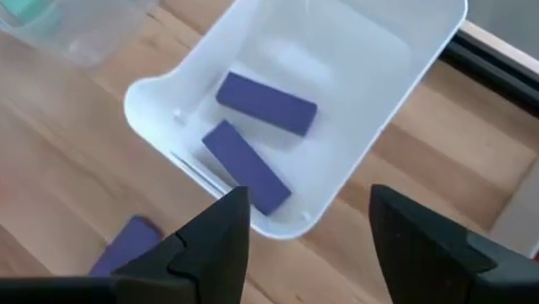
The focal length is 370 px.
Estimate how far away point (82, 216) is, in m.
0.286
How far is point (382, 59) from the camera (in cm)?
29.9
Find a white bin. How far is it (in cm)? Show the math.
Pixel: (332, 33)
Edges: (232, 5), (383, 128)
Span in pixels = √((383 − 232)² + (128 − 5)²) = 195 px
Physical span ≈ 14.7 cm
Distance from the camera = focal length × physical span ÷ span in pixels = 370 × 14.7 ÷ 195 = 27.9 cm
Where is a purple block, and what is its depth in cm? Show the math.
Pixel: (223, 141)
Edges: (213, 130), (279, 205)
Span in pixels = √((279 − 213)² + (205 − 130)²) = 100 px
Physical span ≈ 7.5 cm
Distance from the camera = focal length × physical span ÷ span in pixels = 370 × 7.5 ÷ 100 = 27.8 cm
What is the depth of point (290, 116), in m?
0.280
